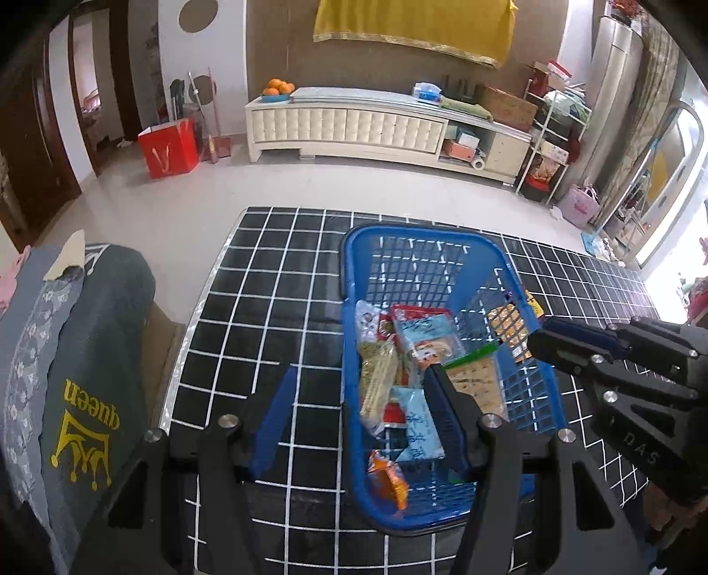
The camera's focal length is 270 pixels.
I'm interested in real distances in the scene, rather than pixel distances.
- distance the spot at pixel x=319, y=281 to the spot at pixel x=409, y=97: 1447 mm
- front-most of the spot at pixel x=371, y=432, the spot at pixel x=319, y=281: the spot at pixel x=371, y=432
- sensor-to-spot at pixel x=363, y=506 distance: 122 mm
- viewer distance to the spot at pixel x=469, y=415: 80 mm
